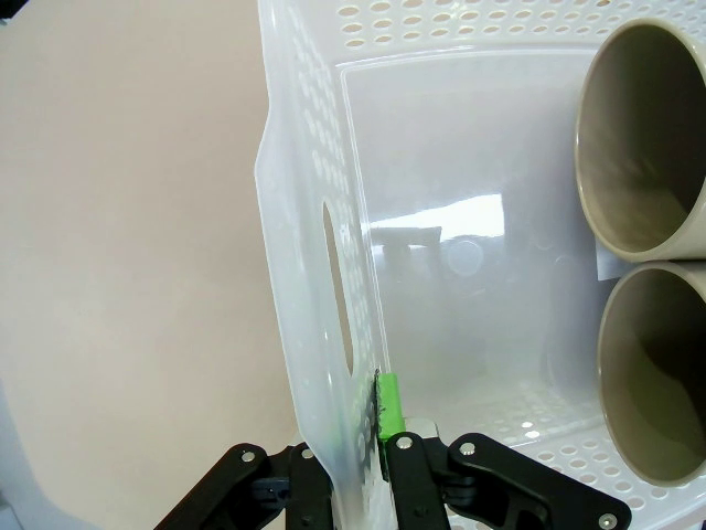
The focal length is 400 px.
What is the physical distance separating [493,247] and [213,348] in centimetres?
17.2

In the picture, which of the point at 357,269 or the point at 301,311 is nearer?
the point at 301,311

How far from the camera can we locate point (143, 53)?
226 millimetres

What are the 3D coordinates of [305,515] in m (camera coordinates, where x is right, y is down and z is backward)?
(-0.010, 0.053, -0.075)

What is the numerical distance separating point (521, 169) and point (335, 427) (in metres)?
0.15

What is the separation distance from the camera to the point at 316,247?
103 millimetres

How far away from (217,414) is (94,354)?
0.386 feet

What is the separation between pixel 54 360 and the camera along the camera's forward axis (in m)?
0.28

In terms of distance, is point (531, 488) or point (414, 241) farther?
point (414, 241)

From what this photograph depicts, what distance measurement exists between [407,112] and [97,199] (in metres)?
0.22

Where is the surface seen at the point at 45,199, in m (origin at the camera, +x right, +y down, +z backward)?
(-0.255, -0.059, -0.260)

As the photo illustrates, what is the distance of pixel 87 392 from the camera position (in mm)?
267

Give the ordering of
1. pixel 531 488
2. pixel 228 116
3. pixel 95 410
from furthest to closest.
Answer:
pixel 95 410
pixel 228 116
pixel 531 488

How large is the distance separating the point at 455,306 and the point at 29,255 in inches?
13.66

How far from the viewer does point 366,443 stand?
0.12 meters

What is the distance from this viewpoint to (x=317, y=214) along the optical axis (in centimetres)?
11.0

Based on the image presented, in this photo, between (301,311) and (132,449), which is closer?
(301,311)

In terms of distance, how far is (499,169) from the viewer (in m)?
0.18

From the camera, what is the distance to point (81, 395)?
27.0 centimetres

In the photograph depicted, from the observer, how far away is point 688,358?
0.530 feet

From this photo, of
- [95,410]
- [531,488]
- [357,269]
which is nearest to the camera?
[531,488]

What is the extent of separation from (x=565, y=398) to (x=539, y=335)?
4.1 cm

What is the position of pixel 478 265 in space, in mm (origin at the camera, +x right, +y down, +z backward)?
(63, -3, -194)
